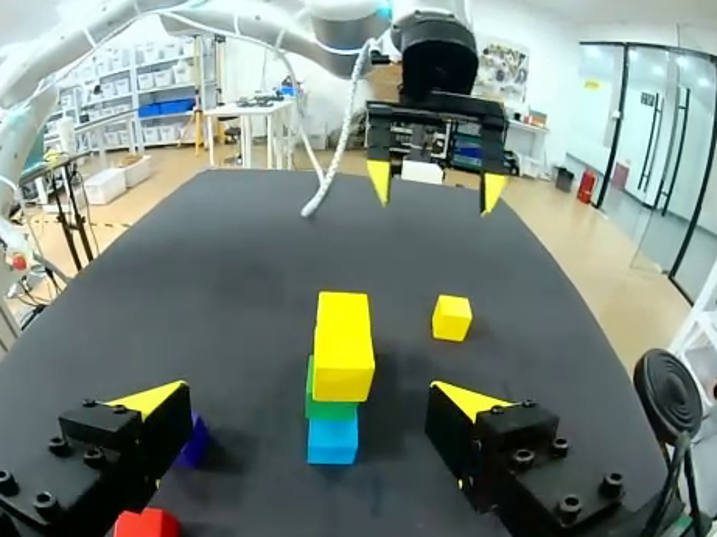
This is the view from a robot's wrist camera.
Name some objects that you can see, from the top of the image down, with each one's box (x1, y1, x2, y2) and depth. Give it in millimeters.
- blue storage bin: [157, 98, 194, 115]; 3828 mm
- white table: [204, 100, 296, 170]; 2316 mm
- white plastic box: [123, 154, 152, 188]; 2862 mm
- yellow block: [367, 159, 392, 205]; 272 mm
- white plastic box: [84, 168, 126, 205]; 2510 mm
- yellow block: [481, 173, 507, 215]; 248 mm
- yellow block: [313, 291, 375, 402]; 155 mm
- yellow block: [432, 294, 473, 342]; 281 mm
- green block: [305, 356, 359, 422]; 190 mm
- yellow block: [107, 380, 185, 417]; 83 mm
- yellow block: [431, 381, 518, 422]; 82 mm
- purple block: [176, 411, 208, 469]; 177 mm
- blue block: [308, 417, 358, 464]; 179 mm

